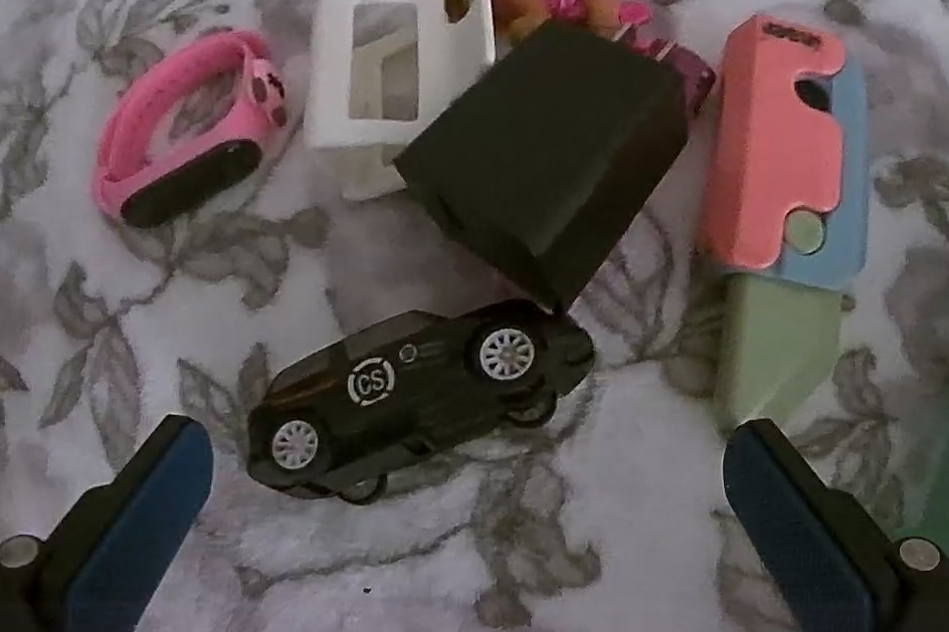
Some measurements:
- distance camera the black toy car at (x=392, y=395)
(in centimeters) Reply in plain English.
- Measured from the camera, the black toy car at (x=392, y=395) is 11.3 cm away.
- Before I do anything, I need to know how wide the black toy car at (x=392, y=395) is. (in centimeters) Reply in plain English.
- Side to side, the width of the black toy car at (x=392, y=395) is about 2.9 cm.
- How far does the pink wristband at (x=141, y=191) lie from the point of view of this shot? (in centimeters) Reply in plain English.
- The z-distance from the camera to the pink wristband at (x=141, y=191) is 15.2 cm.
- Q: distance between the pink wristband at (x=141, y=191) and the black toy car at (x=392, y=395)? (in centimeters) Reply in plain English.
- From the pink wristband at (x=141, y=191) to the black toy car at (x=392, y=395) it is 9.4 cm.
